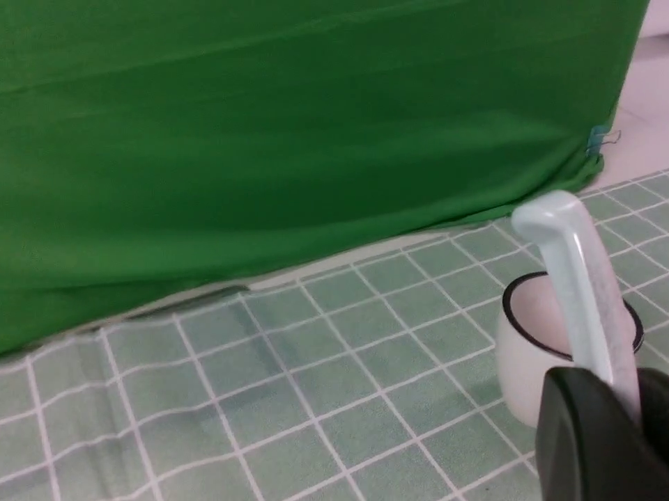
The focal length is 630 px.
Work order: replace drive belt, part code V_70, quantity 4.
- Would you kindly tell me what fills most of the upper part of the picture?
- A green cloth backdrop.
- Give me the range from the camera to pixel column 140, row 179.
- 408 mm.
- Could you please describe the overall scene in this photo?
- A white cup with a dark rim sits on a green cloth patterned with a grid of white lines, and a bright green fabric hangs behind it. At the lower right, a pale, elongated object with a bent top stands in front of the cup, near dark gripper fingers.
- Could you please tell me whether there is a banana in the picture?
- No, there is no banana in the picture.
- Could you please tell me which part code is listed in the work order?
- V_70
